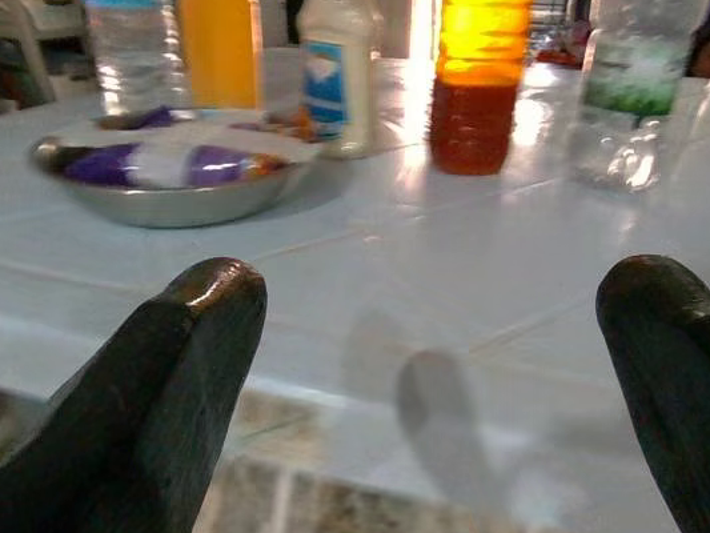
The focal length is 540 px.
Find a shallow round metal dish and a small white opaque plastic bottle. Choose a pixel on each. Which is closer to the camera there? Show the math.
Shallow round metal dish: pixel (204, 205), depth ≈ 27.6 cm
Small white opaque plastic bottle: pixel (337, 19), depth ≈ 35.5 cm
Comparison: 27.6 < 35.5
Closer: shallow round metal dish
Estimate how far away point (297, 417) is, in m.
0.19
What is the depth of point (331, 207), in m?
0.32
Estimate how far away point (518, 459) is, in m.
0.17
